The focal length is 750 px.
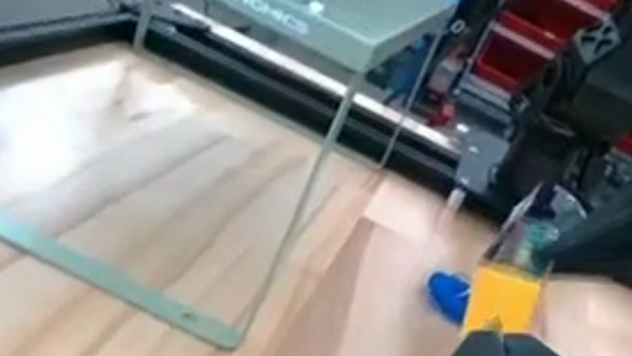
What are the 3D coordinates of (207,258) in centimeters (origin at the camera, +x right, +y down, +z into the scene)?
(-5.5, 4.3, 40.4)

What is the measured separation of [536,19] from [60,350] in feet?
12.473

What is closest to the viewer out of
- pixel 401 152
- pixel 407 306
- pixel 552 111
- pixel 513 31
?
pixel 407 306

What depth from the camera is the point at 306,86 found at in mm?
676

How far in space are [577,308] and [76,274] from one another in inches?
13.90

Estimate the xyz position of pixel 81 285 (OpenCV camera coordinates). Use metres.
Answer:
(-0.101, 0.048, 0.344)

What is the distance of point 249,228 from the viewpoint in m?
0.451

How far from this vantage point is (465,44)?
3.803m

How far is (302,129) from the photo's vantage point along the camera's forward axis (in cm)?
64.1

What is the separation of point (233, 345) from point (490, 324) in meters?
0.119

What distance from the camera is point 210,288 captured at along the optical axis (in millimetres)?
380

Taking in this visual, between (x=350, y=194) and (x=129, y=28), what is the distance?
0.797 feet

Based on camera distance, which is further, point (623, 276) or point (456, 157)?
point (456, 157)

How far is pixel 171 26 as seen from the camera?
67.6cm

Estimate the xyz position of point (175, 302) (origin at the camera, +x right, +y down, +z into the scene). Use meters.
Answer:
(-0.064, 0.058, 0.356)

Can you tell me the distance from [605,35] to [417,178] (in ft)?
0.630

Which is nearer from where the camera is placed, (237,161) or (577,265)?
(577,265)

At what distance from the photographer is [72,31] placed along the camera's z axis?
593mm

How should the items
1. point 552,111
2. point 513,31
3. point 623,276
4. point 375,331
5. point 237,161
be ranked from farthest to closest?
1. point 513,31
2. point 552,111
3. point 237,161
4. point 375,331
5. point 623,276

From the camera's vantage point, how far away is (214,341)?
34.0 centimetres

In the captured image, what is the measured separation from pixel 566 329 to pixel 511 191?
16.8 cm

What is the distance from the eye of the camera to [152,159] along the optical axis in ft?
1.590
